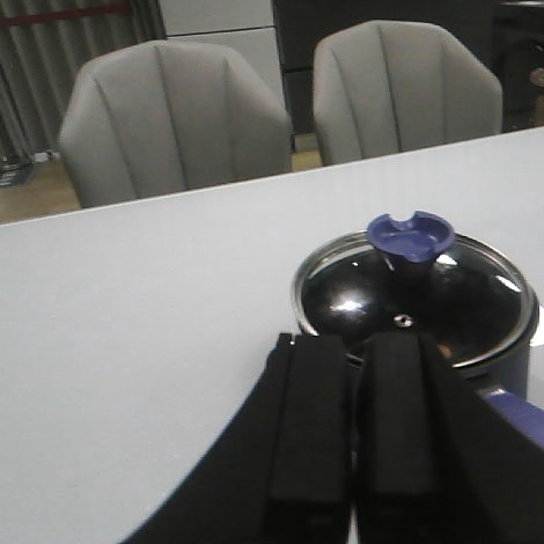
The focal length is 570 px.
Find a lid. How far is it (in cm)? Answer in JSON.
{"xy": [410, 274], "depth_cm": 37.8}
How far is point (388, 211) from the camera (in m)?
0.77
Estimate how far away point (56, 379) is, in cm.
49.2
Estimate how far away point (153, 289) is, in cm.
61.8
